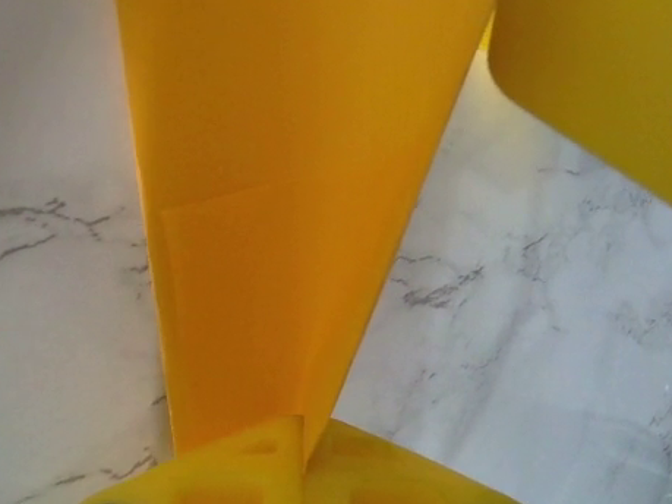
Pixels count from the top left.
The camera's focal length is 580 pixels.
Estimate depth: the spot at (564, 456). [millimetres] I'd estimate 189 millimetres.
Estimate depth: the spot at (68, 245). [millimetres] I'd estimate 70 millimetres.
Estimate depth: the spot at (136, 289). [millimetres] I'd estimate 77 millimetres.
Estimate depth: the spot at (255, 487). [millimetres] I'd estimate 68 millimetres.
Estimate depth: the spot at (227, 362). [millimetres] I'd estimate 90 millimetres.
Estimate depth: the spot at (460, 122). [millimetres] I'd estimate 126 millimetres.
